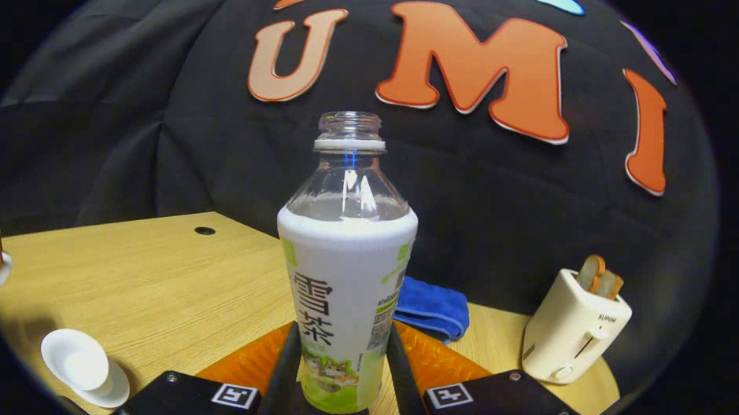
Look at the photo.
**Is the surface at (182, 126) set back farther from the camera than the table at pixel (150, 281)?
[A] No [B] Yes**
B

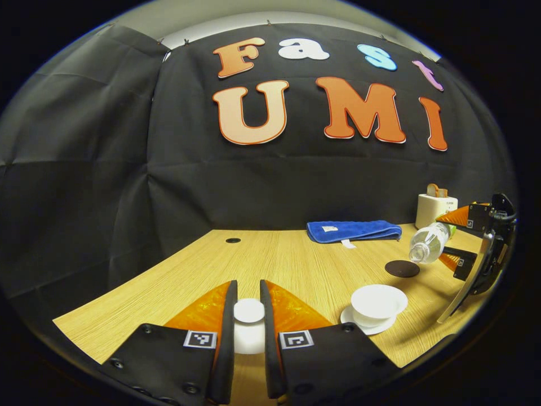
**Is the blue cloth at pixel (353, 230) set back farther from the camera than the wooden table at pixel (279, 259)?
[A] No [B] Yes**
B

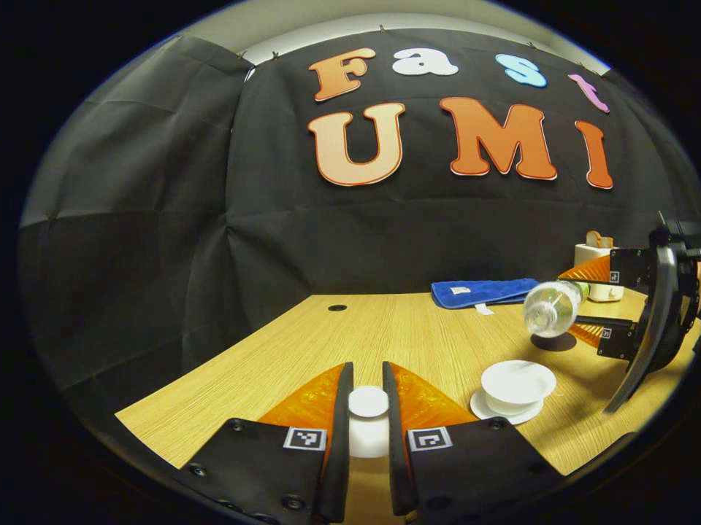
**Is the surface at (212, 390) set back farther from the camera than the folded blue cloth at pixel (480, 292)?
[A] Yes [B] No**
B

